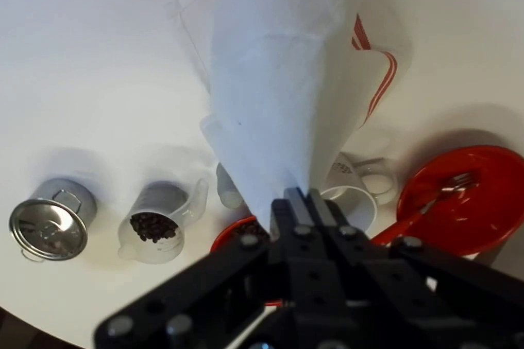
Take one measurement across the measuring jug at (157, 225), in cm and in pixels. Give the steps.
Physical size ≈ 11.8 cm
Endpoints: (137, 261), (181, 185)
Apparent size = √((181 − 137)² + (261 − 185)²) = 88 px
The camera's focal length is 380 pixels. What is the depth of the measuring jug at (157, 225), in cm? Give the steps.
Distance from the camera = focal length × physical size ÷ apparent size = 380 × 11.8 ÷ 88 = 51.0 cm
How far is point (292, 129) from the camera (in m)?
0.167
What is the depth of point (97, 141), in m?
0.500
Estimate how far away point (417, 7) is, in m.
0.425
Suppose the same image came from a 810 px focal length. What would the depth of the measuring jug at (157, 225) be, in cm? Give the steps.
Distance from the camera = focal length × physical size ÷ apparent size = 810 × 11.8 ÷ 88 = 108.6 cm
